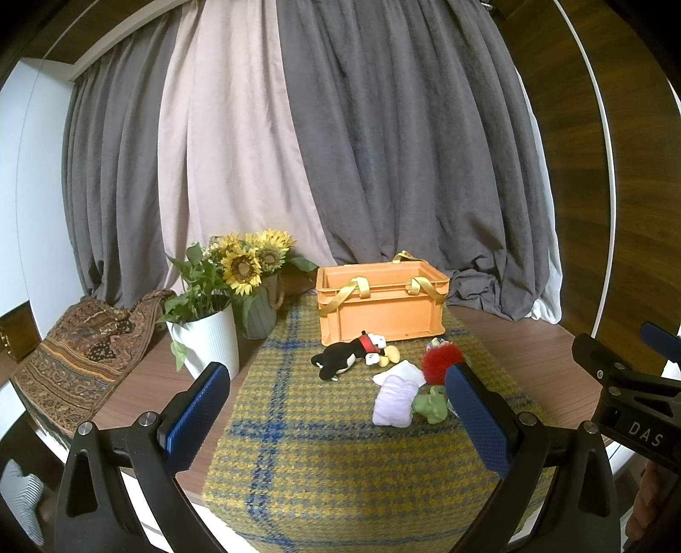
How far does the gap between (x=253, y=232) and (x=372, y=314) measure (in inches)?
16.60

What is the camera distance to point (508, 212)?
565 millimetres

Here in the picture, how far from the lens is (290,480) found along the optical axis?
264 millimetres

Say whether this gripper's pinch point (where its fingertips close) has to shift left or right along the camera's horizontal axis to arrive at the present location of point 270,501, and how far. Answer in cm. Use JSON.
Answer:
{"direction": "left", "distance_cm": 8.0}

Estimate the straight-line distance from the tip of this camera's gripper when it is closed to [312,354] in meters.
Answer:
0.44

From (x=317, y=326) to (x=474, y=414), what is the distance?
61.8cm

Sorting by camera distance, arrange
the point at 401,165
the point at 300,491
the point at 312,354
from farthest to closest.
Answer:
the point at 401,165, the point at 312,354, the point at 300,491

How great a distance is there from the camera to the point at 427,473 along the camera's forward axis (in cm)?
25.7

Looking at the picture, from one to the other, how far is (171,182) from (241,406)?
26.39 inches

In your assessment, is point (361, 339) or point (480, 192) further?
point (480, 192)

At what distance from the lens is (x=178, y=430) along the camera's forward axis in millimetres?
61

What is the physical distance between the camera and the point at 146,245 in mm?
723

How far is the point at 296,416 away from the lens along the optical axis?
0.38 m

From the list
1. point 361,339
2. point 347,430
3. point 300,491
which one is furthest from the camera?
point 361,339

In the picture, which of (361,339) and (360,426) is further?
(361,339)

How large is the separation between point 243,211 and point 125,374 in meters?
0.56

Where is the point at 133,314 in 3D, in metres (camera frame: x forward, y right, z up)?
(0.642, -0.643, -0.081)

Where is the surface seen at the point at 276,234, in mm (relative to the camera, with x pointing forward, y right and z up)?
(644, -155, 139)

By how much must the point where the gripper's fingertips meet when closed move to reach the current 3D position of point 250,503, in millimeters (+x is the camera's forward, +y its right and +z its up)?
(96, -106, -226)

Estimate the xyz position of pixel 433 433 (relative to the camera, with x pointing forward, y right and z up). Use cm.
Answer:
(32.1, 14.0, -21.0)

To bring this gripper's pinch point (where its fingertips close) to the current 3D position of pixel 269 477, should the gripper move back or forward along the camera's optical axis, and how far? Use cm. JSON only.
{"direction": "forward", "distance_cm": 13.7}

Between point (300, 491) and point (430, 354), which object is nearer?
point (300, 491)

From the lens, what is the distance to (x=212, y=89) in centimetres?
53.8

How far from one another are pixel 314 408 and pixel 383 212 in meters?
0.53

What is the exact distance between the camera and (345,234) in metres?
0.72

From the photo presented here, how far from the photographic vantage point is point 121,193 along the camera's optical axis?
0.60 meters

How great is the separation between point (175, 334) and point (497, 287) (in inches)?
32.88
